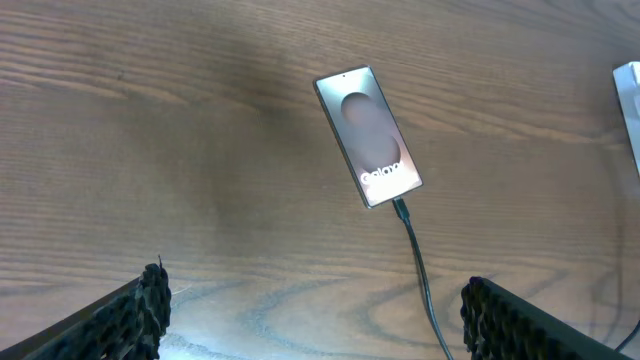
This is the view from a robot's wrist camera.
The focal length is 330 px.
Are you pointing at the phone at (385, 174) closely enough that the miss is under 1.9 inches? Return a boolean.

False

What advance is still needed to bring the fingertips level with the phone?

10.6 inches forward.

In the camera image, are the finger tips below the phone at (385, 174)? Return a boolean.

True.

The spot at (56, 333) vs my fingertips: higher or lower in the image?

Lower.

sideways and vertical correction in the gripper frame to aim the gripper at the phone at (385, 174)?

2.8 inches right, then 3.4 inches down.

